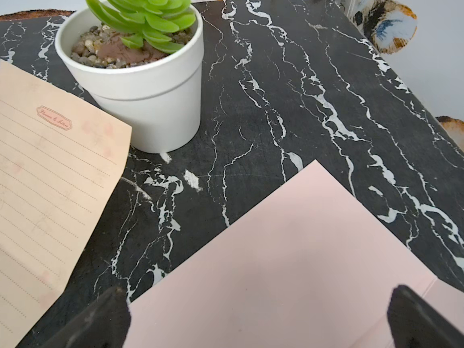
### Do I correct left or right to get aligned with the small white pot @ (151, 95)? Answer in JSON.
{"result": "left"}

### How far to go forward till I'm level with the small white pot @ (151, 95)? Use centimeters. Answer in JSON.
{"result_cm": 10.0}

